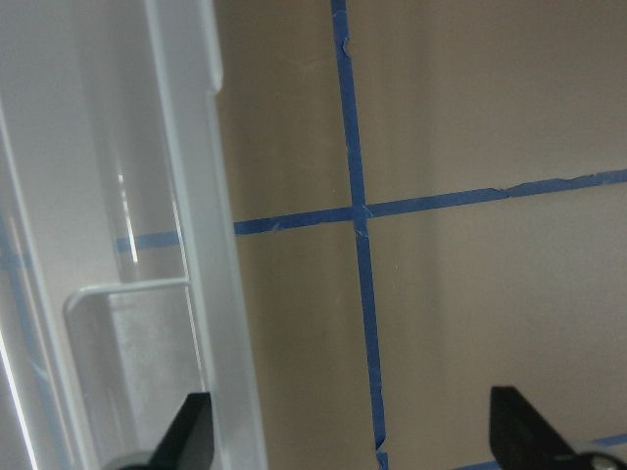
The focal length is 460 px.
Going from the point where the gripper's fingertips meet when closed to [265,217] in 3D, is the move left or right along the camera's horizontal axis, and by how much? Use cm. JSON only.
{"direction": "left", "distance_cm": 4.8}

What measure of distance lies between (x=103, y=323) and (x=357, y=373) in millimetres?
193

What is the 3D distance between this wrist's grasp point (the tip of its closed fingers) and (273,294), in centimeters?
18.2

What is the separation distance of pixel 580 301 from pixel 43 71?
1.397ft

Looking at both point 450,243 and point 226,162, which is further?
point 450,243

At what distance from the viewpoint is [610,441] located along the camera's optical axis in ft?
1.331

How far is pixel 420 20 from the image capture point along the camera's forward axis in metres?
0.307

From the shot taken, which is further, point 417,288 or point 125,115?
point 417,288

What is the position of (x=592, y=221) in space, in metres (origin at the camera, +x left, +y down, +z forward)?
(-0.216, -0.010, 0.355)

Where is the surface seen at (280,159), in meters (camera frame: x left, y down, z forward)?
(0.024, -0.053, 0.316)

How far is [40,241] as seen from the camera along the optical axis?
30.8 centimetres

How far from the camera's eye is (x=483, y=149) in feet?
1.087

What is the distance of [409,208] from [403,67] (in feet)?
0.322

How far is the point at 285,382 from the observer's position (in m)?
0.354

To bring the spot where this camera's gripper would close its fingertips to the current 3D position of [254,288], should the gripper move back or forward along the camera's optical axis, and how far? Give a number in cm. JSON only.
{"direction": "forward", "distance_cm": 17.4}

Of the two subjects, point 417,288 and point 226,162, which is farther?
point 417,288

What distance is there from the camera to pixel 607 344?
382mm

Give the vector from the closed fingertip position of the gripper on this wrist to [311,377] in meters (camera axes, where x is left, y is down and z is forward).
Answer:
(0.015, 0.053, 0.195)

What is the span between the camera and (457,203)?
338 mm

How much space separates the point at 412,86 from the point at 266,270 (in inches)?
6.52

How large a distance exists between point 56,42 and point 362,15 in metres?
0.196

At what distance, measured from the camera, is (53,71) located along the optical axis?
287 mm

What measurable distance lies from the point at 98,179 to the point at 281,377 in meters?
0.195

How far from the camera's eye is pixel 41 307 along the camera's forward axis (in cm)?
31.8

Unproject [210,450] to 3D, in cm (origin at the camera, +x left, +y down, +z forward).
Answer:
(3.3, 6.7, 14.1)
